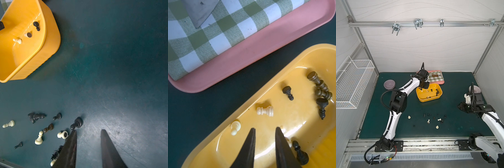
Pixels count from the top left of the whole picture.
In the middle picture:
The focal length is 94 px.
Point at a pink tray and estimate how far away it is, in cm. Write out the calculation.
Pixel: (262, 48)
Edges: (168, 80), (334, 14)
Size in pixels = √((334 − 168)² + (80 − 14)²) = 179 px
Actual size ≈ 28.5 cm
Depth = focal length × actual size ÷ size in pixels = 94 × 28.5 ÷ 179 = 15.0 cm
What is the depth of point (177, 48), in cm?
13.2
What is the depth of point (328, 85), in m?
0.171
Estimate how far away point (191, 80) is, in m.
0.144
